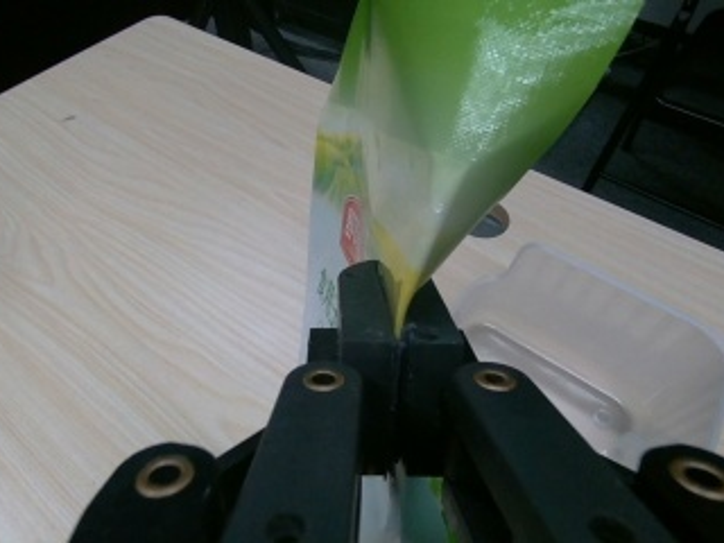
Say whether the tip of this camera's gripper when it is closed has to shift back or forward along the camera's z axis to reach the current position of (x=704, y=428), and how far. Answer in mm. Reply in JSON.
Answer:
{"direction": "forward", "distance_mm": 139}

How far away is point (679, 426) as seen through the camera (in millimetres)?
280

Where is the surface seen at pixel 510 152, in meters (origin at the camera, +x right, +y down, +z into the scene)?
(0.024, -0.019, 0.080)

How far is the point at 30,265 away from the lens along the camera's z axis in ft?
1.34

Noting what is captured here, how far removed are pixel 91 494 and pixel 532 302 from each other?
0.32m

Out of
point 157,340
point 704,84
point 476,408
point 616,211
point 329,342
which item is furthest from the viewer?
point 704,84

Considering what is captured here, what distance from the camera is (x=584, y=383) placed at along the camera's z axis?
0.35 m

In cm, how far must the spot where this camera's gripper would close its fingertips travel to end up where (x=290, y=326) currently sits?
27.2

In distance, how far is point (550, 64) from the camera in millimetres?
74

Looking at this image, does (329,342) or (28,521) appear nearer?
(329,342)

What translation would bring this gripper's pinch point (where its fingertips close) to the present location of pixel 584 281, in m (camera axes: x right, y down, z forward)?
(0.131, 0.000, 0.191)

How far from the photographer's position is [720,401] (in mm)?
252

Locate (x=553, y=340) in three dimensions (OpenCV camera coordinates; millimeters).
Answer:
(135, 49, 355)

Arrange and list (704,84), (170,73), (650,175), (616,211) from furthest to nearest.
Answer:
(650,175) → (704,84) → (170,73) → (616,211)

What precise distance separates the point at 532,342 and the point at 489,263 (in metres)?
0.08

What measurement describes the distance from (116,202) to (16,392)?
190 mm

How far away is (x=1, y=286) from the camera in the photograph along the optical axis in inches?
15.57

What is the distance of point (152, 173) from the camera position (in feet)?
1.56

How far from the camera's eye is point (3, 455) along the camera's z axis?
1.033 feet

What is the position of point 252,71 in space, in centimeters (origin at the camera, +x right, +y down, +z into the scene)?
(-13.1, -23.9, 58.0)

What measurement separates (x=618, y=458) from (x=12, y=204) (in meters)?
0.55

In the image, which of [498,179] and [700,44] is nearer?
[498,179]

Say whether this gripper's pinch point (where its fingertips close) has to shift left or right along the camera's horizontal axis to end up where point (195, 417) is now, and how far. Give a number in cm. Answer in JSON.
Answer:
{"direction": "left", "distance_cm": 11.8}

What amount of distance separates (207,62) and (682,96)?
85.3 centimetres

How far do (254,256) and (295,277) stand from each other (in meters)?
0.04

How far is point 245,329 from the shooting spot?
37.5 cm

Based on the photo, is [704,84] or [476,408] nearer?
[476,408]
